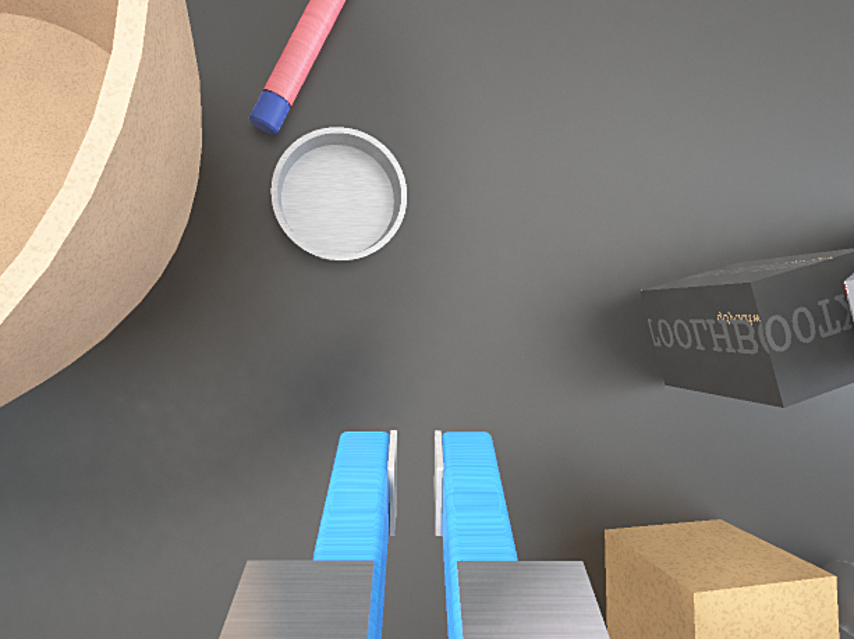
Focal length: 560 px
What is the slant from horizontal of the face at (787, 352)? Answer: 0 deg
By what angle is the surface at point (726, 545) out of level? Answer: 90 deg
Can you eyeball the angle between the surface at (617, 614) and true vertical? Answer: 0 deg
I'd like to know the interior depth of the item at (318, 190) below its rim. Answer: 13 mm
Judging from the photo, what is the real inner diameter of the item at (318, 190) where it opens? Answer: 52 mm
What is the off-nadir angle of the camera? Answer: 12 deg
